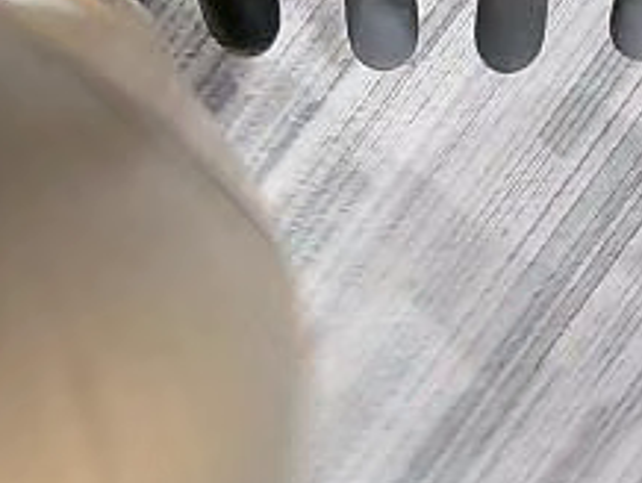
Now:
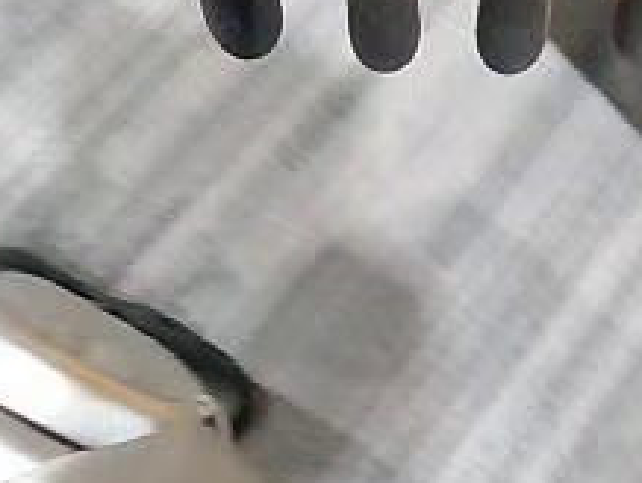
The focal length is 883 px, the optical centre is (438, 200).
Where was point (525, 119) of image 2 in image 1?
hidden
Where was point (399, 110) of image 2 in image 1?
hidden
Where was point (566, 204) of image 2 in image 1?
out of view
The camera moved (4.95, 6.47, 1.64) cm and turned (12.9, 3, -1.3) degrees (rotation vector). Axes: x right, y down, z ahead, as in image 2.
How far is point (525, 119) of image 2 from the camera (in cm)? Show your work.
Same point in image 1: hidden, so can't triangulate
Depth ~ 64.0 cm
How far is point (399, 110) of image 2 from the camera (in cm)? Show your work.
Same point in image 1: hidden, so can't triangulate
Depth ~ 60.8 cm
